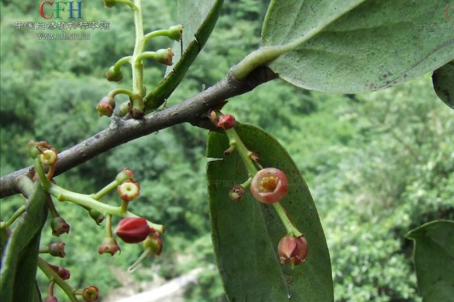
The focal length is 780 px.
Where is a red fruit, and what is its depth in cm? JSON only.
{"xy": [269, 185], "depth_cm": 15.2}
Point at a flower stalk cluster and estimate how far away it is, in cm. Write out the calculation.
Position in the image: (264, 189)
Edge pixels: (216, 109), (303, 261)
Size in the image = √((303 − 216)² + (261 − 109)²) = 175 px
Real size ≈ 3.4 cm
Depth = focal length × real size / size in the image = 780 × 3.4 / 175 = 15.2 cm
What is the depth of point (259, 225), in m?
0.172
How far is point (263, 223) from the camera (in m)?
0.171
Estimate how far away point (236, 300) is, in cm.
17.0
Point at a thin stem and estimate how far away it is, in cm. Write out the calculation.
Position in the image: (95, 204)
Edge pixels: (44, 188), (163, 229)
Size in the image = √((163 − 44)² + (229 − 188)²) = 126 px
Real size ≈ 2.3 cm
Depth = focal length × real size / size in the image = 780 × 2.3 / 126 = 14.2 cm
